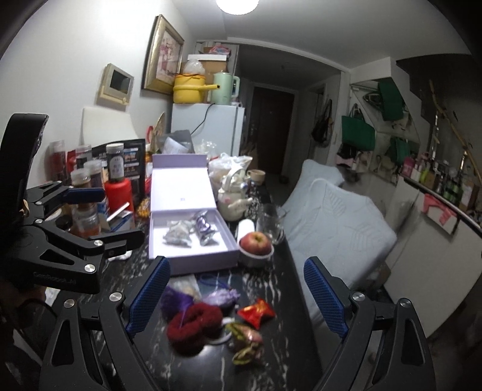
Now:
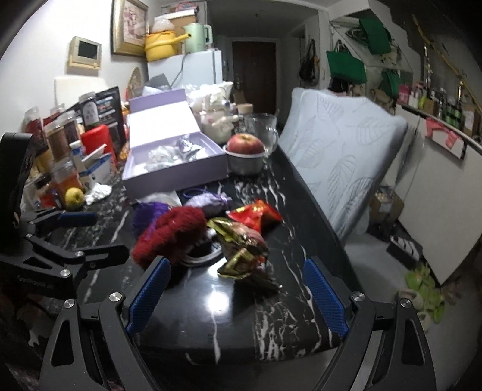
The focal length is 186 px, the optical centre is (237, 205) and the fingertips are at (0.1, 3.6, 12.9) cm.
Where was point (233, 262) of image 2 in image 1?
[242, 355]
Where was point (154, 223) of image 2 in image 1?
[184, 313]
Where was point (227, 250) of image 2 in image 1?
[237, 342]
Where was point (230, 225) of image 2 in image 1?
[242, 328]
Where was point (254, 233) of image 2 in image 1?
[257, 335]
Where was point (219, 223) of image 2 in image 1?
[234, 327]
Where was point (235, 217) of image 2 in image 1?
[242, 314]
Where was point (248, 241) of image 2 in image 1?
[253, 343]
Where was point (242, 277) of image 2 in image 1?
[245, 363]
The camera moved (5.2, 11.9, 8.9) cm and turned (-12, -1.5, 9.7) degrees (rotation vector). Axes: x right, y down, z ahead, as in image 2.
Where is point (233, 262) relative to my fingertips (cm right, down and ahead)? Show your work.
In image 1: (242, 355)
Lens distortion: too large to triangulate
Estimated depth ≈ 16.4 cm
Right of the camera ≈ -0.3 cm
Down from the camera ≈ 5.3 cm
Offset = (right, down, depth) - fingertips = (-0.3, 5.3, 16.4) - (0.1, 3.6, 12.9) = (-0.4, 1.7, 3.5) cm
Is that point where the fingertips would close? no
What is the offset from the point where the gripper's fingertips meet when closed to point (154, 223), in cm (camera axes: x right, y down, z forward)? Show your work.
In image 1: (184, 313)
Lens distortion: significant, but it mostly cancels in the depth
With the camera's turn undone = (184, 313) rotated by (12, 1.5, -9.7) degrees = (208, 272)
Disparity in x = 208 - 154 = 54 px
Pixels from centre = 208 - 237 = -29 px
Depth = (focal length · move right - pixels from centre · move ahead) / disparity = (186 · 5.2 - (-29) · 8.9) / 54 = (967.2 - (-258.1)) / 54 = 1225.3 / 54 = 22.7 cm
Right of the camera ≈ -10.8 cm
Down from the camera ≈ 2.4 cm
Offset = (right, down, depth) - fingertips = (-10.8, 2.4, 22.7) - (0.1, 3.6, 12.9) = (-10.9, -1.2, 9.8) cm
Is that point where the fingertips would close? no
